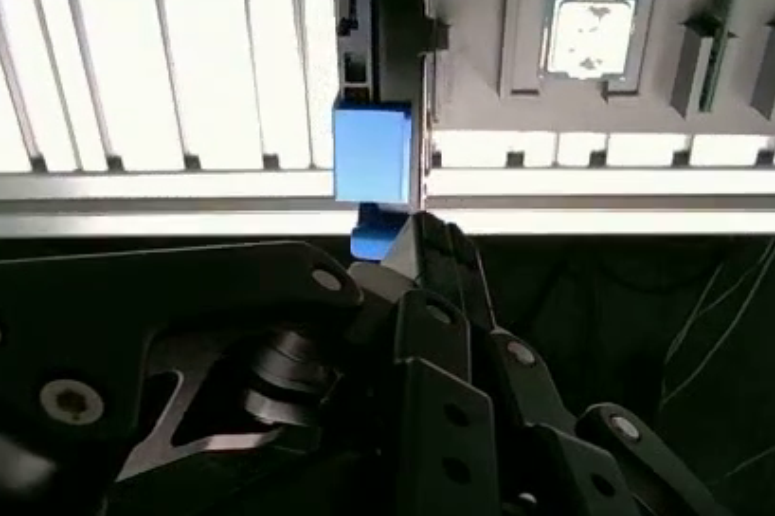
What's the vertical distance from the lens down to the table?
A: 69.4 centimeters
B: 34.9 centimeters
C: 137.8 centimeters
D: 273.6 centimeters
B
